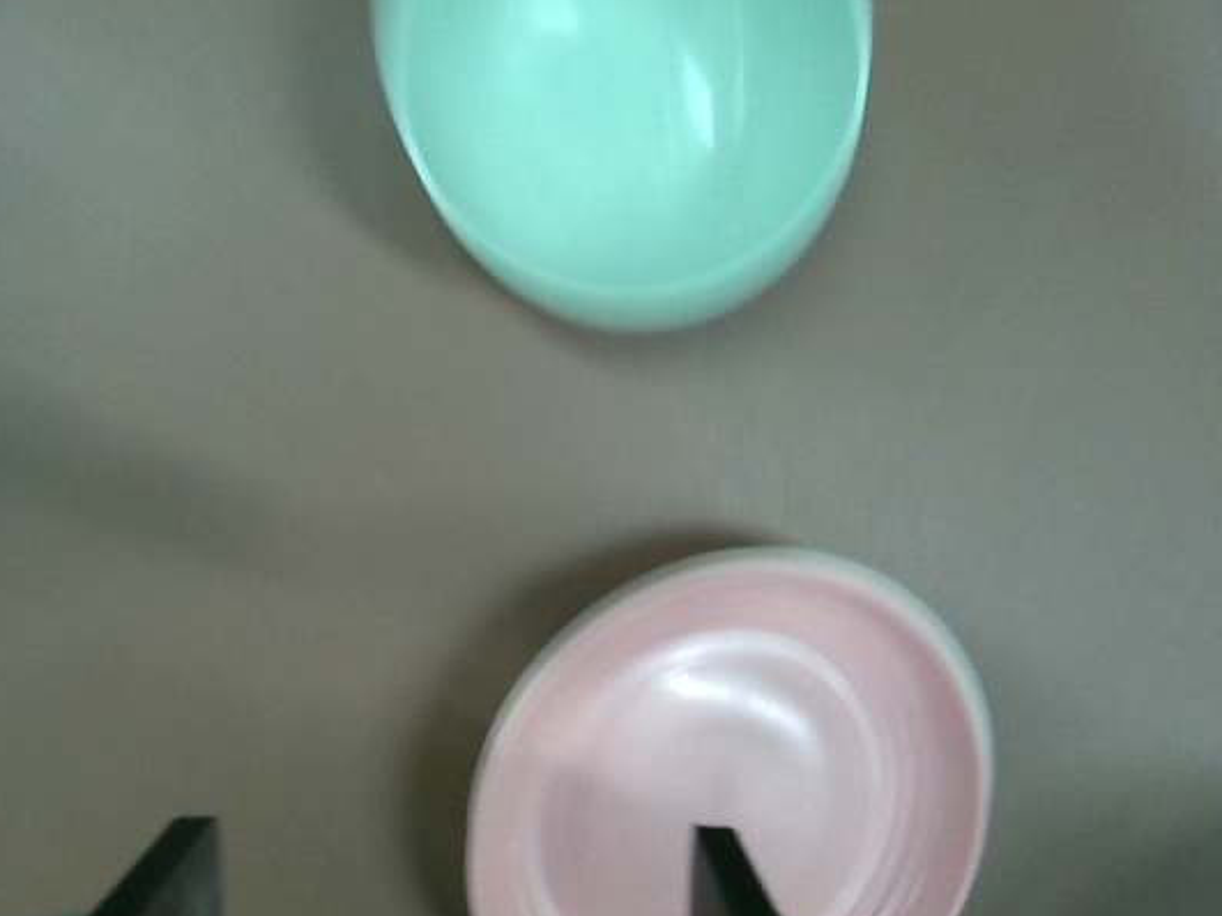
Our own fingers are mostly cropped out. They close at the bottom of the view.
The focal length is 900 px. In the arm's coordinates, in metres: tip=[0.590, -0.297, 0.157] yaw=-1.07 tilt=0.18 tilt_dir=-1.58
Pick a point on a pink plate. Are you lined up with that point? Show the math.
Pink plate: at (767, 693)
Where the gripper would land: (413, 649)
Error right in the picture ≈ 0.125 m
Error up in the picture ≈ -0.021 m
Picture right, in the arm's axes = (cos(yaw), sin(yaw)) = (cos(-1.07), sin(-1.07)) = (0.480, -0.877)
Picture up, in the arm's axes = (-sin(yaw), cos(yaw)) = (0.877, 0.480)
Move = error right × picture right + error up × picture up = 0.125 × (0.480, -0.877) + (-0.021) × (0.877, 0.480) = (0.042, -0.120) m
New position = tip + move = (0.590, -0.297) + (0.042, -0.120) = (0.632, -0.417) m
Length of the move = √(0.042² + (-0.120)²) = 0.127 m
Lined up (within 0.02 m)? 0.127 ≥ 0.02, so no
